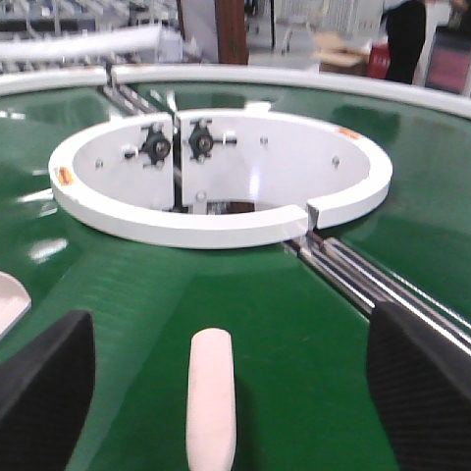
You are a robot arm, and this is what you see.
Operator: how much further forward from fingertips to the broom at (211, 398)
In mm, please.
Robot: approximately 208 millimeters
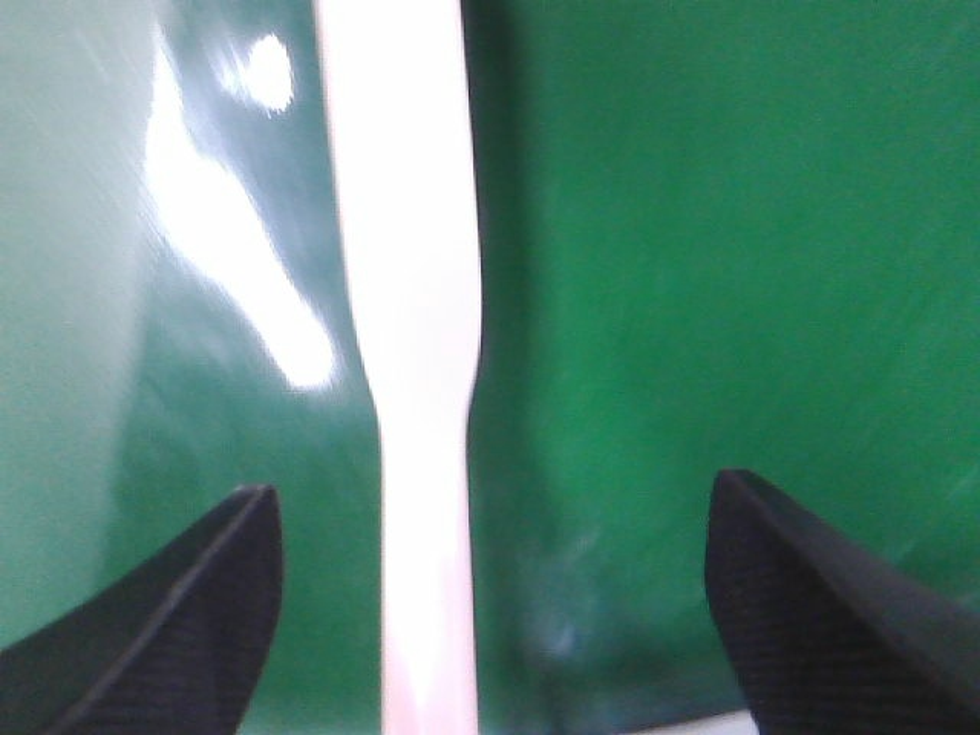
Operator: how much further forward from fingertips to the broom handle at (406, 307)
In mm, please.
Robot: approximately 90 millimeters
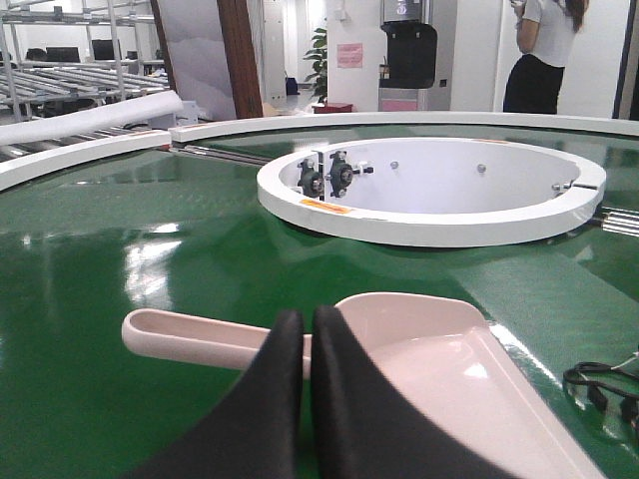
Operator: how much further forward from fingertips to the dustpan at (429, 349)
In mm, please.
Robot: approximately 244 millimeters
